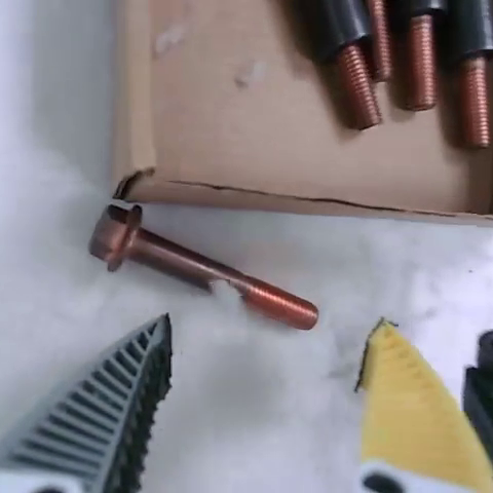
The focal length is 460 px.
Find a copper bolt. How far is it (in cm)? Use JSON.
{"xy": [351, 62], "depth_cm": 15.8}
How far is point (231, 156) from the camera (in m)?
0.157
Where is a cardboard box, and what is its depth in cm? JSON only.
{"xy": [202, 139], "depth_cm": 15.3}
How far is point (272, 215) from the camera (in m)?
0.164
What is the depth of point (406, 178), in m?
0.178
